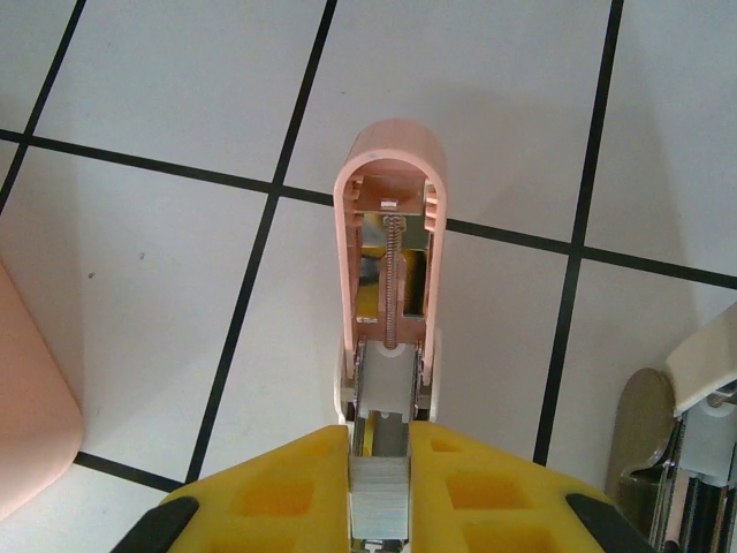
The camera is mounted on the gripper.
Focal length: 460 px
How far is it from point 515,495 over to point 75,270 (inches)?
About 6 inches.
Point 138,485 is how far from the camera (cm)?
Roughly 14 centimetres.
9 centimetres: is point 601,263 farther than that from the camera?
yes
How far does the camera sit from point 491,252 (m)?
0.14 metres, roughly.
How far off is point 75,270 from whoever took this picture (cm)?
Around 16 centimetres.
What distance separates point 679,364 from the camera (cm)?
11 centimetres.
